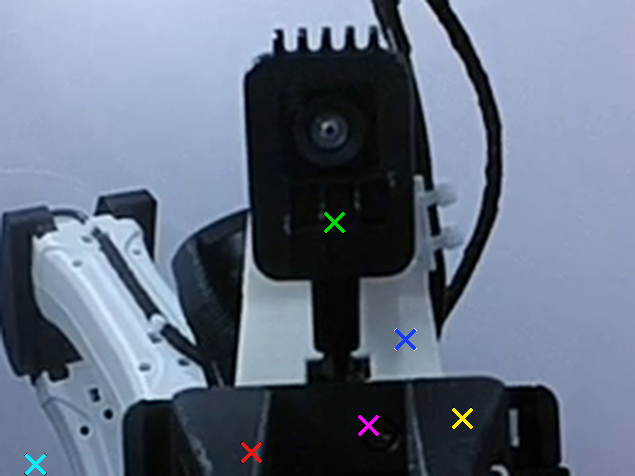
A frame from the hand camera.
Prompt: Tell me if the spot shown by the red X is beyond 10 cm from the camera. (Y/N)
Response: Y

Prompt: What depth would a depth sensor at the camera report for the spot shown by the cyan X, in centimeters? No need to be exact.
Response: 70 cm

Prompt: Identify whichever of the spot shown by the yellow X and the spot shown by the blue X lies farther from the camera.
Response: the spot shown by the blue X

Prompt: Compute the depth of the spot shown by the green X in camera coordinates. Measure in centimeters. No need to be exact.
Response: 17 cm

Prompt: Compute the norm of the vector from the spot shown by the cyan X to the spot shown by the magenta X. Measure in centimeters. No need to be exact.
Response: 61 cm

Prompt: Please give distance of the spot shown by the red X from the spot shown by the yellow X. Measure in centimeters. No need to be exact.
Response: 4 cm

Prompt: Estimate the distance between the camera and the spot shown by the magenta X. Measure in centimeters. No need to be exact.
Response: 17 cm

